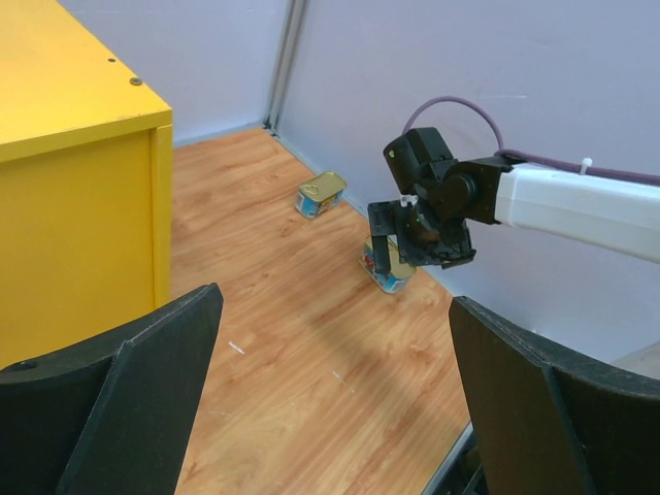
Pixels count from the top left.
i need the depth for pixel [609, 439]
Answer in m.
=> 0.062 m
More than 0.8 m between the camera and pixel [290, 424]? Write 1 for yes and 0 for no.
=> 0
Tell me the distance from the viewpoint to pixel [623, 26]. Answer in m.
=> 0.495 m
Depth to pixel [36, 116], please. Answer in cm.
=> 23.2 cm
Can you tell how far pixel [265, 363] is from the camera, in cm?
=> 54.6 cm
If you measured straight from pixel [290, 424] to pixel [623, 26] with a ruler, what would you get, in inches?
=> 25.5 in
